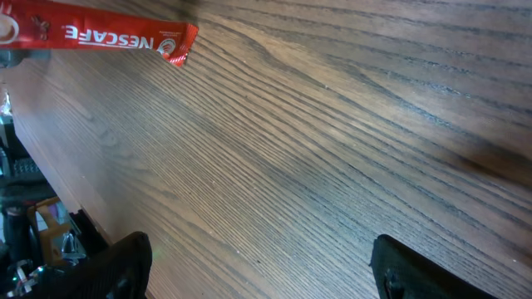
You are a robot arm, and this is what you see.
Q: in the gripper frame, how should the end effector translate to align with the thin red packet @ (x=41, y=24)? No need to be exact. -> 108 mm to the left / 72 mm up
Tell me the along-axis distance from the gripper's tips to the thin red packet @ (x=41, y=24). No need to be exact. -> ~71 mm
